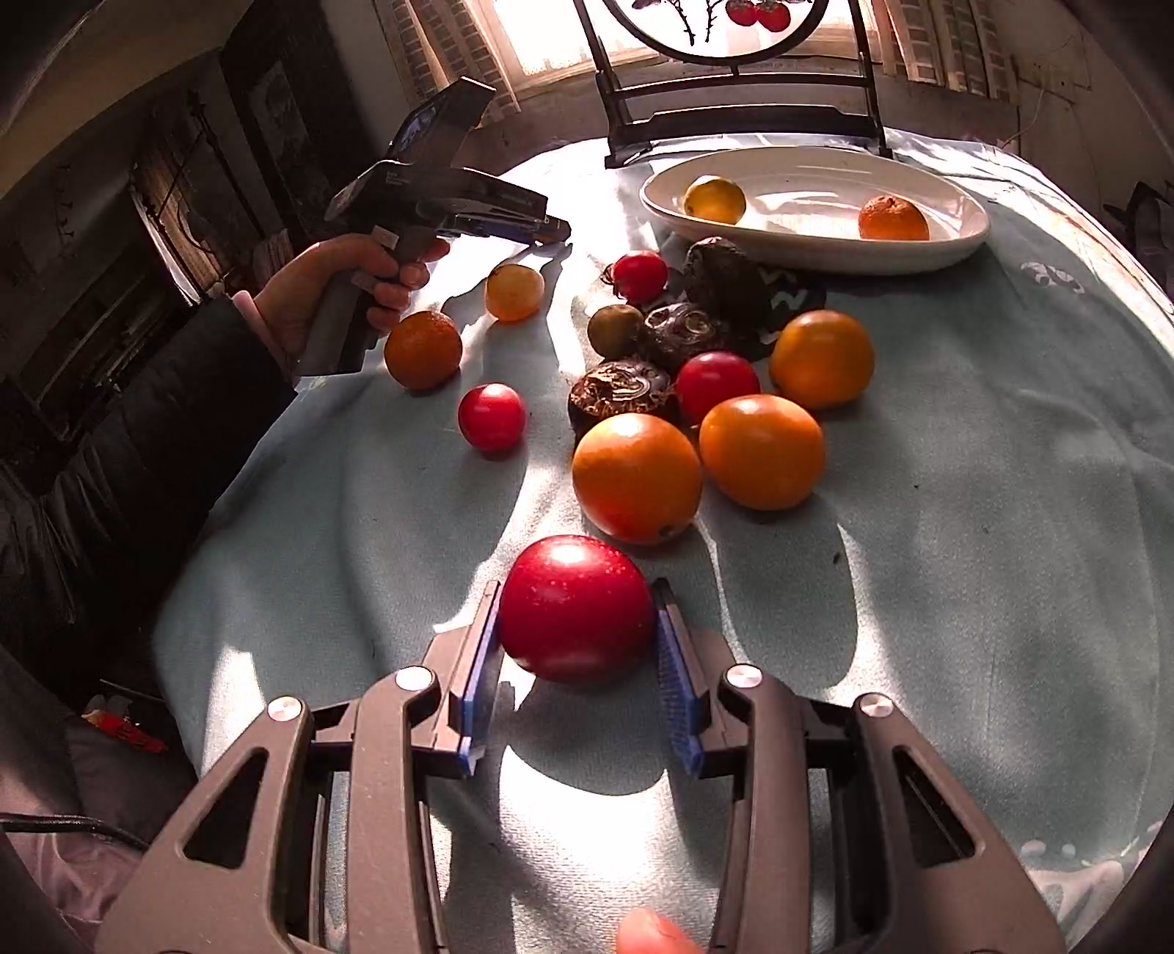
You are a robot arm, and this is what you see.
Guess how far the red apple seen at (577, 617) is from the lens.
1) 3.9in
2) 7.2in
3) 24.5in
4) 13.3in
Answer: 1
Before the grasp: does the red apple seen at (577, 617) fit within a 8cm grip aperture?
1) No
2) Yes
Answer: 2
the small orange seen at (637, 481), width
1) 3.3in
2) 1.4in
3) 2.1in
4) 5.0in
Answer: 2
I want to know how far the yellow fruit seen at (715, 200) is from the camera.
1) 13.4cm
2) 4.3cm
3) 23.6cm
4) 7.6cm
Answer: 3
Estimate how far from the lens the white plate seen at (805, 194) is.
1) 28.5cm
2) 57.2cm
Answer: 1
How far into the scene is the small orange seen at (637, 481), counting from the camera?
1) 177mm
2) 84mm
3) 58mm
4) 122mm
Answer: 4
